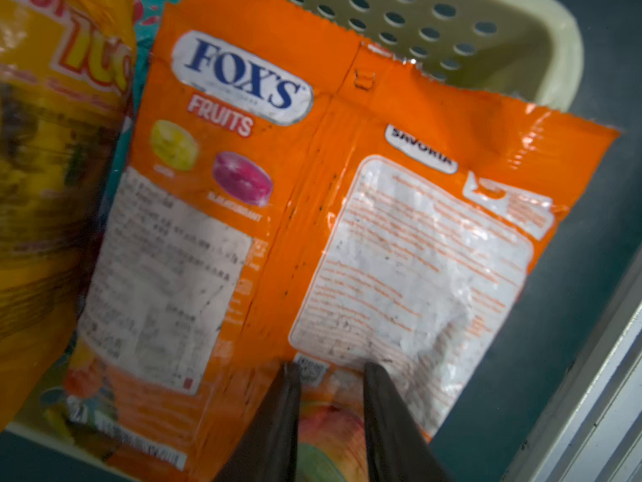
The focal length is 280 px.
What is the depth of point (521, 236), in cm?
8.3
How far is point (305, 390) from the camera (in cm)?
9.0
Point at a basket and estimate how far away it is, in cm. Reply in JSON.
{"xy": [487, 33], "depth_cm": 9.6}
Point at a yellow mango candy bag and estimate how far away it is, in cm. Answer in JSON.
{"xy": [35, 41], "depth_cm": 7.3}
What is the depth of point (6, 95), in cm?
7.1
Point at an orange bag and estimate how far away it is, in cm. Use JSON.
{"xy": [343, 201], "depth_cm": 8.1}
